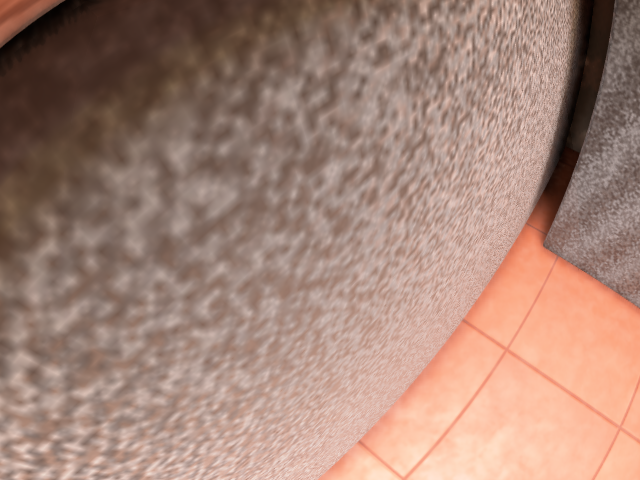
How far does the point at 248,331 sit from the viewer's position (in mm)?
172

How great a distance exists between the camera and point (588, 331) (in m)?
0.682

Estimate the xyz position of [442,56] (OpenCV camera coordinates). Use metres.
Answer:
(0.076, -0.114, 0.174)

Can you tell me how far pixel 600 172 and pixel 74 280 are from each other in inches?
35.59

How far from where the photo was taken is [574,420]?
0.562m

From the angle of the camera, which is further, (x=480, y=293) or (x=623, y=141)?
(x=480, y=293)

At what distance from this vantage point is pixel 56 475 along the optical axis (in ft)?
0.358

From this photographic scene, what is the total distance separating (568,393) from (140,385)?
0.923m

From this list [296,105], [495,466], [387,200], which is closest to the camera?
[296,105]

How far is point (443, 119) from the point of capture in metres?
0.211

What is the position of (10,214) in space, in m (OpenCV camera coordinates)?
(-0.089, -0.007, 0.065)

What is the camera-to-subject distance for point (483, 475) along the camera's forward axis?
562 mm

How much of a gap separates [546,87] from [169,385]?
62.2 cm

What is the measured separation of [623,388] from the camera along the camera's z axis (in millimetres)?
551

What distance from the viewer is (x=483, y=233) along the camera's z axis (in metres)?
0.476

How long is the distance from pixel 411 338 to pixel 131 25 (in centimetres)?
47.8

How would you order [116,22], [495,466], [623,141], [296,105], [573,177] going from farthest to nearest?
[573,177] > [495,466] > [623,141] > [296,105] > [116,22]

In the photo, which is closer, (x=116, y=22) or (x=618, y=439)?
(x=116, y=22)

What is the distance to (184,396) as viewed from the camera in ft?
0.522

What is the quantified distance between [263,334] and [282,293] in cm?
2.9

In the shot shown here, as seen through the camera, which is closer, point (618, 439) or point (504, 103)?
point (504, 103)

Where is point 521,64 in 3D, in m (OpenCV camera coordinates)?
(0.225, -0.196, 0.283)

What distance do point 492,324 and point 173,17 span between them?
3.031 feet
